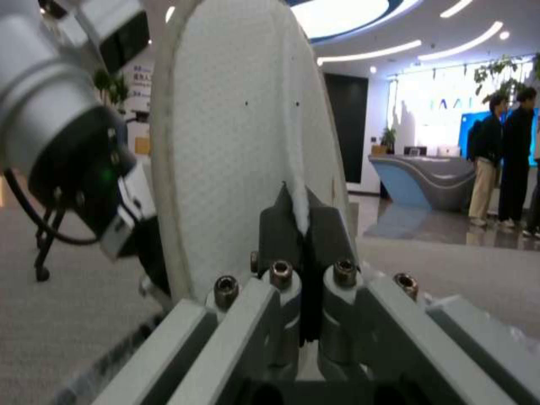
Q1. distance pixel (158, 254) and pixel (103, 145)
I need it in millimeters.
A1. 68 mm

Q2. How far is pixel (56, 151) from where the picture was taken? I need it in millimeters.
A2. 169 mm

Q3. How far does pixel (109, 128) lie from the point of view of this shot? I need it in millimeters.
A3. 187 mm

